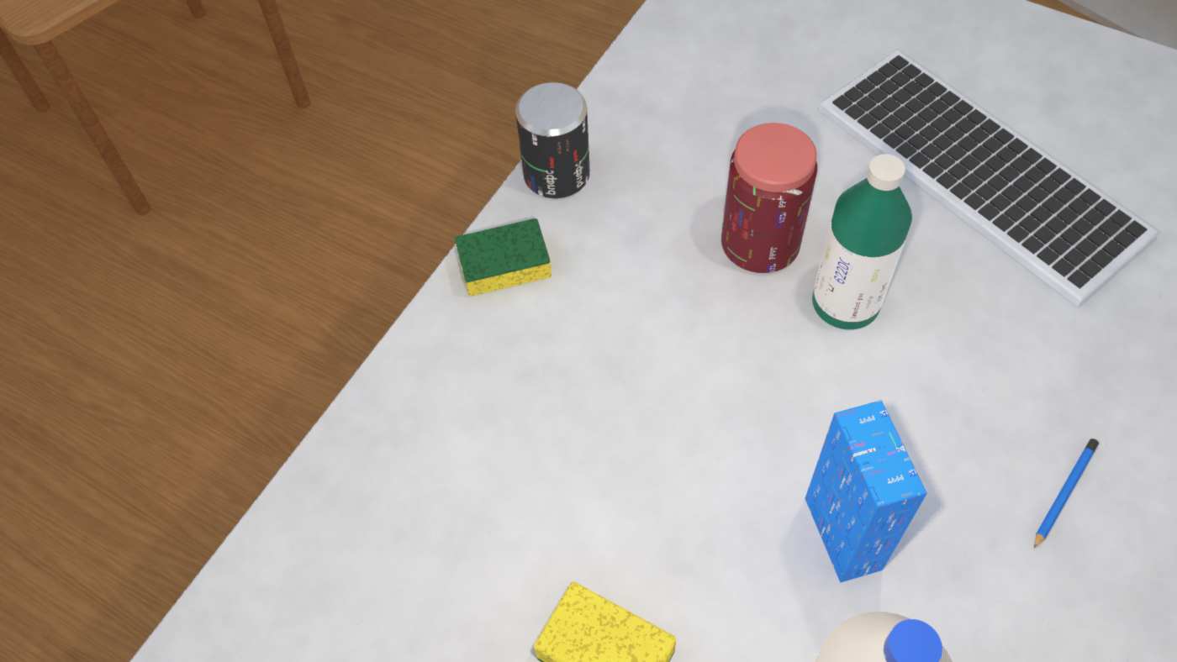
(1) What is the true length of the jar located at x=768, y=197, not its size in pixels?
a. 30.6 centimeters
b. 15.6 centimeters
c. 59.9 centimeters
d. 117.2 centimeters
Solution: b
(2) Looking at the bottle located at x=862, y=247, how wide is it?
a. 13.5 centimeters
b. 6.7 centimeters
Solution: b
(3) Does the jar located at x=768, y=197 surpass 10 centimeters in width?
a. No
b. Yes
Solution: a
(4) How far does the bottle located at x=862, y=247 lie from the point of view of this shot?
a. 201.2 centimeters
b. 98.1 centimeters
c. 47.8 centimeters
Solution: b
